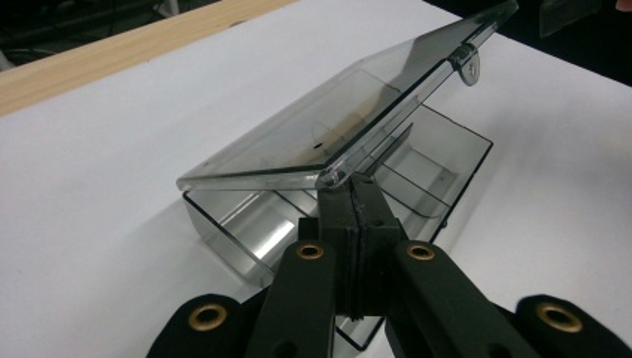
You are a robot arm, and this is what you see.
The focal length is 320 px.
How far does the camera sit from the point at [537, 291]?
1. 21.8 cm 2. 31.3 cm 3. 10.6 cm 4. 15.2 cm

1.

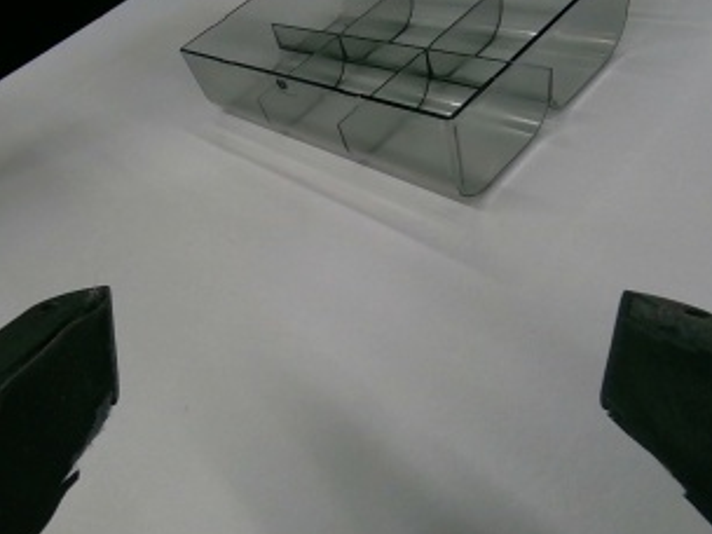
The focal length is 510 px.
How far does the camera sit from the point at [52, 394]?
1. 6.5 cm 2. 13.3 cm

1.

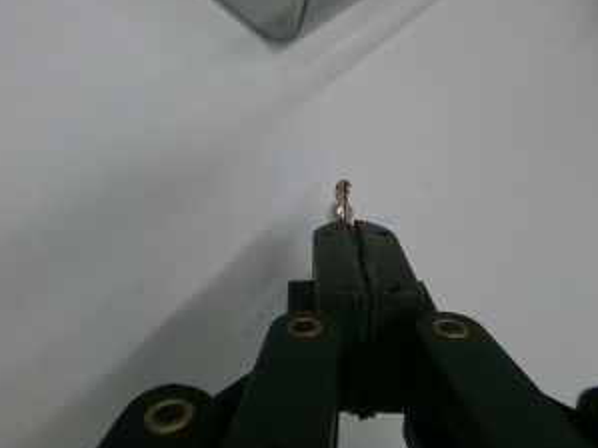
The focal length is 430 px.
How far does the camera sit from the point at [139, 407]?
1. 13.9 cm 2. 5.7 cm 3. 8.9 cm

2.

